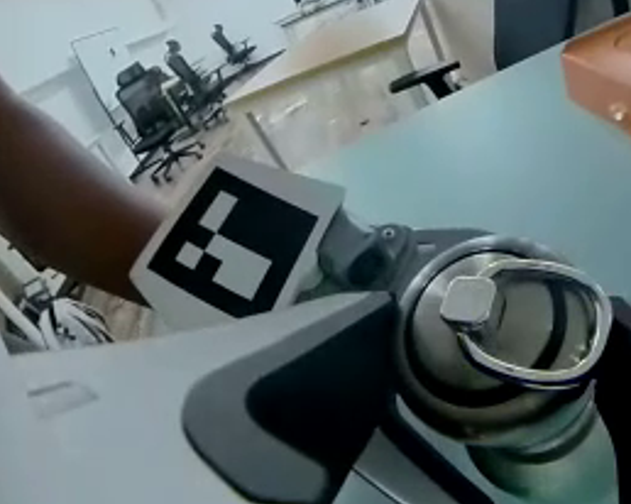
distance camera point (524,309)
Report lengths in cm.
8.9 centimeters
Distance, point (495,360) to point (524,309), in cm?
1.5 centimeters
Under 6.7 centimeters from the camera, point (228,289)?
no
